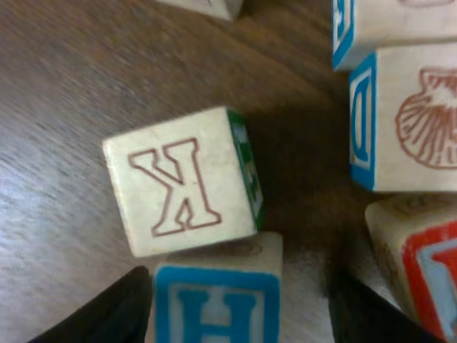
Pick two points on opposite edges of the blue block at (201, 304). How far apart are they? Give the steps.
Real size: about 2.9 cm
Endpoints: (155, 304), (279, 304)
Size in the image = 279 - 155 = 124 px
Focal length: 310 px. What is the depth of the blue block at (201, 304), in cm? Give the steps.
Distance = focal length * real size / size in the image = 310 * 2.9 / 124 = 7.2 cm
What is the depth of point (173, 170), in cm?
7.1
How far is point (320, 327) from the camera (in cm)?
10.3
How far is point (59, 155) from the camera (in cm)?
11.0
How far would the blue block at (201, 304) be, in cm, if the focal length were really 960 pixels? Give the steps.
Distance = focal length * real size / size in the image = 960 * 2.9 / 124 = 22.5 cm
